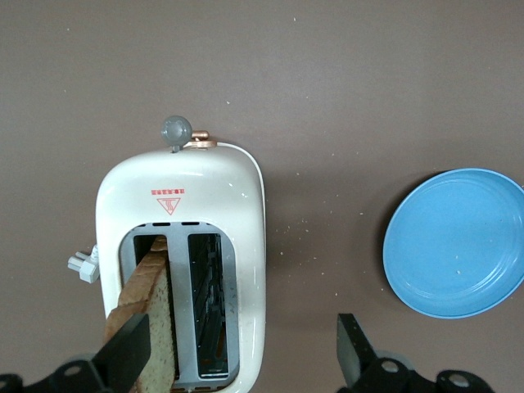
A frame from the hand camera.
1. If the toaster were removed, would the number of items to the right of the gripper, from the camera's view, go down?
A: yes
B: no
B
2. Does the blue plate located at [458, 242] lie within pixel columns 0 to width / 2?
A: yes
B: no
B
